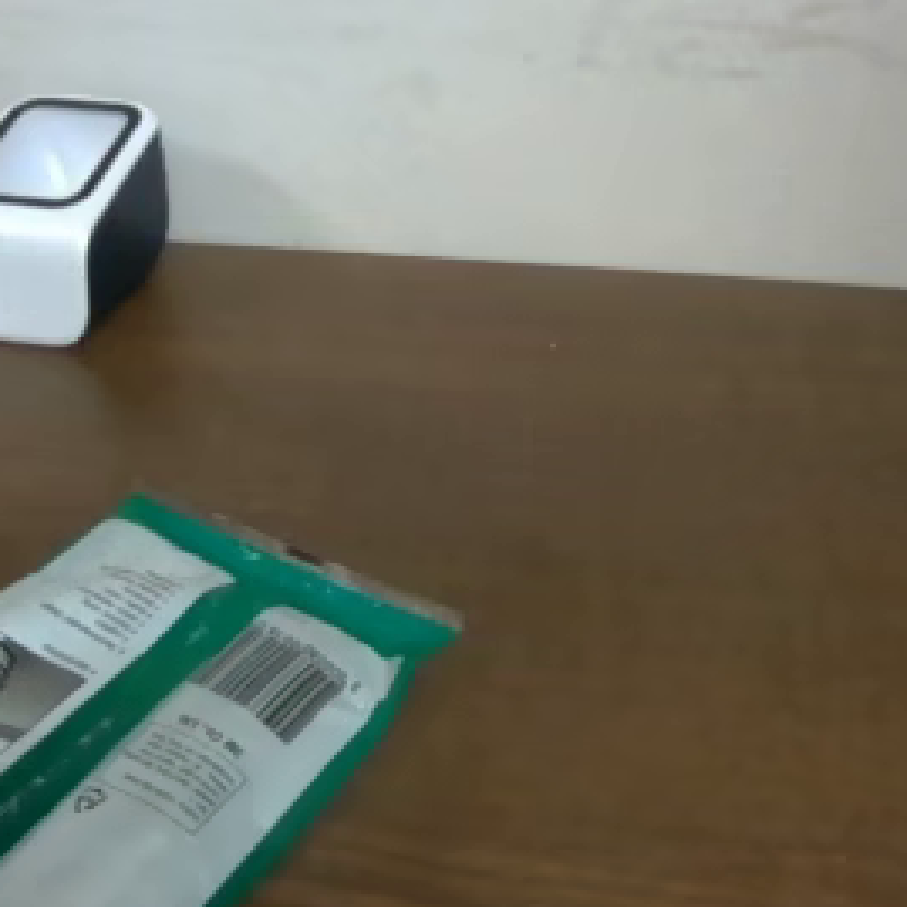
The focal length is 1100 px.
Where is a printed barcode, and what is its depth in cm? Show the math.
Pixel: (271, 676)
Edge pixels: (249, 710), (297, 641)
Apparent size = sqrt((297 - 249)^2 + (710 - 641)^2) = 84 px
Real size: about 2.6 cm
Depth = focal length * real size / apparent size = 1100 * 2.6 / 84 = 34.0 cm
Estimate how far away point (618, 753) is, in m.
0.32
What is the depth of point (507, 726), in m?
0.33
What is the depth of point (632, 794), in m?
0.31
